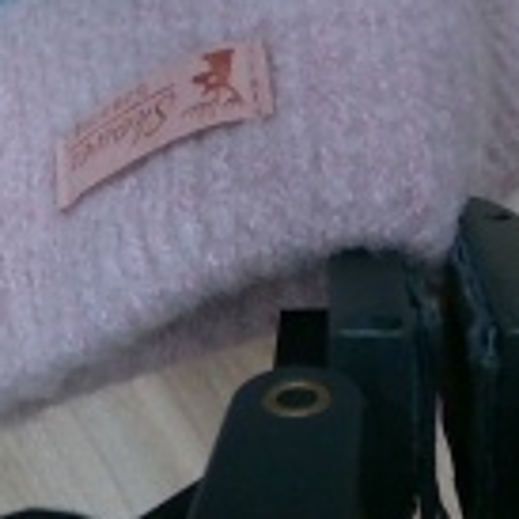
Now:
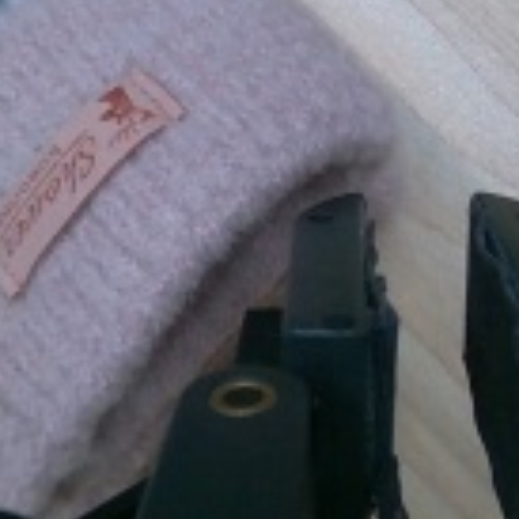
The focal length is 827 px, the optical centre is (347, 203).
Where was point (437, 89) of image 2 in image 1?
out of view
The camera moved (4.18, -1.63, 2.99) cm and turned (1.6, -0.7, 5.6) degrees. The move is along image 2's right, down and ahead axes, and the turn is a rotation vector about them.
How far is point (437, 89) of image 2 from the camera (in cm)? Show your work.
Match in image 1: out of view, so can't triangulate
Depth ≈ 14.9 cm
